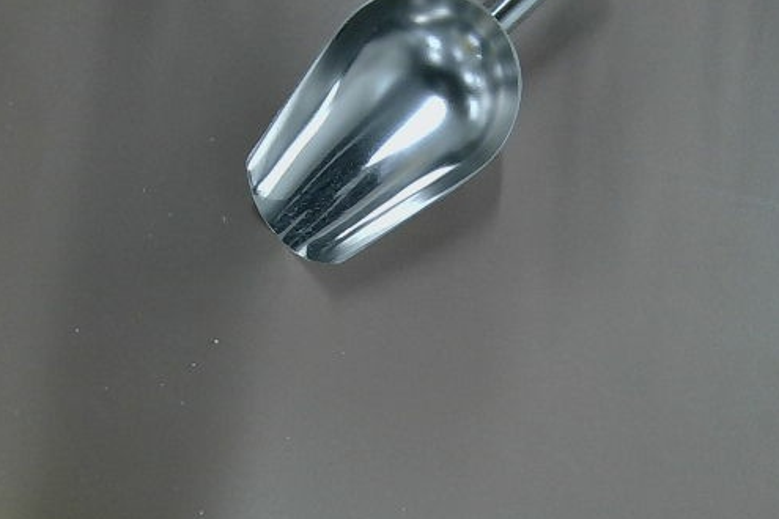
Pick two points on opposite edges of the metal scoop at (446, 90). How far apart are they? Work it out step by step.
Actual size ~ 9.3 cm
Edges: (350, 18), (507, 136)
Apparent size = sqrt((507 - 350)**2 + (136 - 18)**2) = 196 px
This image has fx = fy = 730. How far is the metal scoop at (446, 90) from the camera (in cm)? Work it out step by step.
Distance = focal length * actual size / apparent size = 730 * 9.3 / 196 = 34.6 cm
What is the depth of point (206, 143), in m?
0.378
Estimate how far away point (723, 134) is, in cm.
39.1
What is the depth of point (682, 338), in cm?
38.3
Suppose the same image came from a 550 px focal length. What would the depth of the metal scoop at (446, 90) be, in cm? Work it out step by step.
Distance = focal length * actual size / apparent size = 550 * 9.3 / 196 = 26.1 cm
